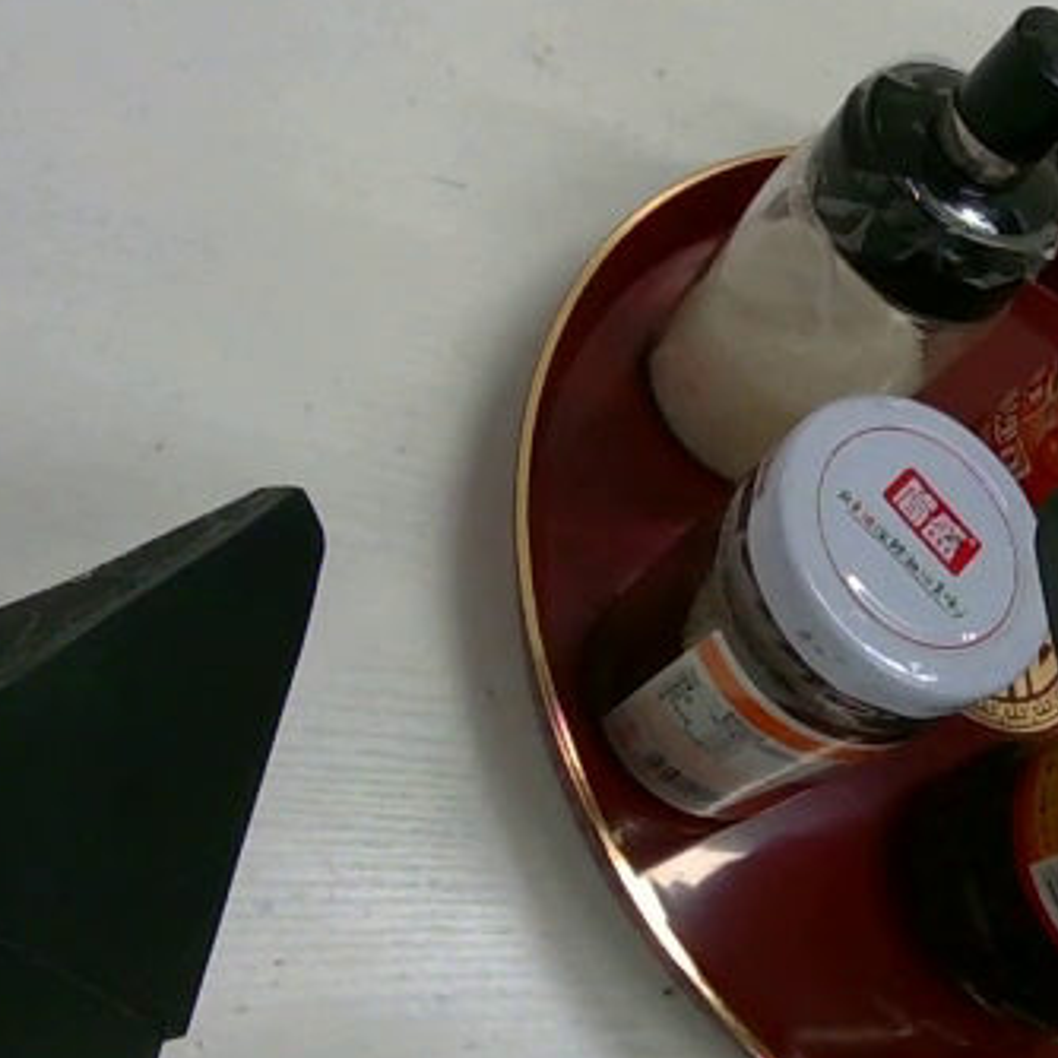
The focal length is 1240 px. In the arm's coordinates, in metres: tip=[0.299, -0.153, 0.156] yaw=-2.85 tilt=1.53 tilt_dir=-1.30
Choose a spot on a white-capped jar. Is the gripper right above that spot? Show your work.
White-capped jar: pixel (866, 606)
Going straight down, the gripper lands at: (362, 837)
Offset right in the picture: about 0.059 m
Offset up in the picture: about 0.021 m
Picture right, in the arm's axes = (cos(yaw), sin(yaw)) = (cos(-2.85), sin(-2.85)) = (-0.958, -0.287)
Picture up, in the arm's axes = (-sin(yaw), cos(yaw)) = (0.287, -0.958)
Move = offset right * picture right + offset up * picture up = 0.059 * (-0.958, -0.287) + 0.021 * (0.287, -0.958) = (-0.050, -0.037) m
New position = tip + move = (0.299, -0.153) + (-0.050, -0.037) = (0.249, -0.190) m
Length of the move = sqrt((-0.050)^2 + (-0.037)^2) = 0.062 m
Lined up (within 0.02 m)? 0.062 >= 0.02, so no
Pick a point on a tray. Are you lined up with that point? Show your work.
Tray: pixel (768, 913)
Going straight down, the gripper lands at: (362, 837)
Offset right in the picture: about 0.092 m
Offset up in the picture: about -0.006 m
Picture right, in the arm's axes = (cos(yaw), sin(yaw)) = (cos(-2.85), sin(-2.85)) = (-0.958, -0.287)
Picture up, in the arm's axes = (-sin(yaw), cos(yaw)) = (0.287, -0.958)
Move = offset right * picture right + offset up * picture up = 0.092 * (-0.958, -0.287) + (-0.006) * (0.287, -0.958) = (-0.090, -0.021) m
New position = tip + move = (0.299, -0.153) + (-0.090, -0.021) = (0.209, -0.174) m
Length of the move = sqrt((-0.090)^2 + (-0.021)^2) = 0.092 m
Lined up (within 0.02 m)? 0.092 >= 0.02, so no
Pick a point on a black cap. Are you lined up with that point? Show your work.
Black cap: pixel (1046, 74)
Going straight down, the gripper lands at: (362, 837)
Offset right in the picture: about 0.076 m
Offset up in the picture: about 0.117 m
Picture right, in the arm's axes = (cos(yaw), sin(yaw)) = (cos(-2.85), sin(-2.85)) = (-0.958, -0.287)
Picture up, in the arm's axes = (-sin(yaw), cos(yaw)) = (0.287, -0.958)
Move = offset right * picture right + offset up * picture up = 0.076 * (-0.958, -0.287) + 0.117 * (0.287, -0.958) = (-0.039, -0.134) m
New position = tip + move = (0.299, -0.153) + (-0.039, -0.134) = (0.260, -0.287) m
Length of the move = sqrt((-0.039)^2 + (-0.134)^2) = 0.140 m
Lined up (within 0.02 m)? 0.140 >= 0.02, so no
